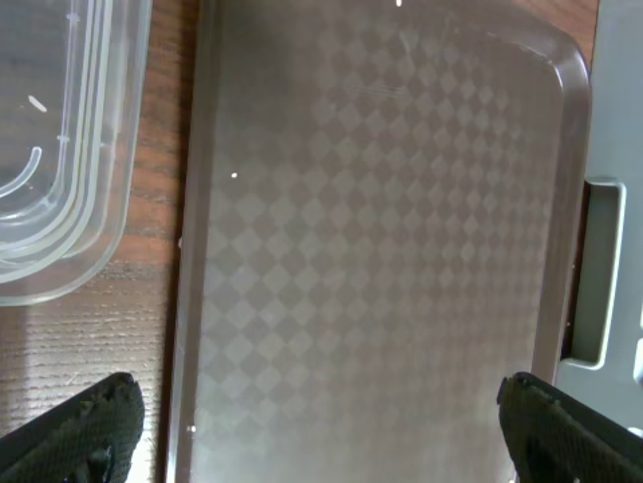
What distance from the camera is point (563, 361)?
0.370 metres

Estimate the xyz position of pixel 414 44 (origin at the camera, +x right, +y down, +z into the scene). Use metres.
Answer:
(0.055, -0.115, 0.256)

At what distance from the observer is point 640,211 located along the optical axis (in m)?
0.326

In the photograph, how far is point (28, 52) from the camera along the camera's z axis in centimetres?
15.9

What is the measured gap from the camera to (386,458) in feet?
0.910

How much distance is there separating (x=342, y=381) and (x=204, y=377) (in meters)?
0.083

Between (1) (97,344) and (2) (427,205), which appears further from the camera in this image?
(2) (427,205)

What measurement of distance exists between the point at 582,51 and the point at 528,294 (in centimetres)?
19.9

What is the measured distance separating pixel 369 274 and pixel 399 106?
0.326ft

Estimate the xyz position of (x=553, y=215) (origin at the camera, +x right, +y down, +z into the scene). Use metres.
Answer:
(0.184, -0.021, 0.343)

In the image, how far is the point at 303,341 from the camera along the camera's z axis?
0.236 m

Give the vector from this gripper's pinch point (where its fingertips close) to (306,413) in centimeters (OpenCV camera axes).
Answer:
(-0.7, 6.2, 14.7)

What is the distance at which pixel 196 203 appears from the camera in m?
0.199

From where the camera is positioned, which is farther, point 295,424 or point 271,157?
point 295,424

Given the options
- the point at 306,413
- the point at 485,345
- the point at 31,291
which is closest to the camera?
the point at 31,291

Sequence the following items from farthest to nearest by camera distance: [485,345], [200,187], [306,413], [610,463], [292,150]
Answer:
[485,345] → [306,413] → [292,150] → [200,187] → [610,463]

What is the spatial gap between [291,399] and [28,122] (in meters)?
0.176

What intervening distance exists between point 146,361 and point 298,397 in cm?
8.4

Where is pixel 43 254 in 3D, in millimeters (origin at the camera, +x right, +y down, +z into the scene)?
(-109, 5, 169)

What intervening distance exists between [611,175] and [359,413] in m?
0.271

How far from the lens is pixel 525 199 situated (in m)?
0.324

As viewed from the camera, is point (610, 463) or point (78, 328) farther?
point (78, 328)

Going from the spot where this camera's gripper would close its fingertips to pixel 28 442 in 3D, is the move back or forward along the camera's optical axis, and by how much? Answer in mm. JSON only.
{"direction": "back", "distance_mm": 31}

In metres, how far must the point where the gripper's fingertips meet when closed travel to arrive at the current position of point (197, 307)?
0.123

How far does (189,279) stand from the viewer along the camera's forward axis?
201 mm

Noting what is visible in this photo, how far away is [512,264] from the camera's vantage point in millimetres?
324

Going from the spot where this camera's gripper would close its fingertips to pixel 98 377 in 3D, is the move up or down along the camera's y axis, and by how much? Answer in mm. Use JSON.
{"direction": "down", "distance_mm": 25}
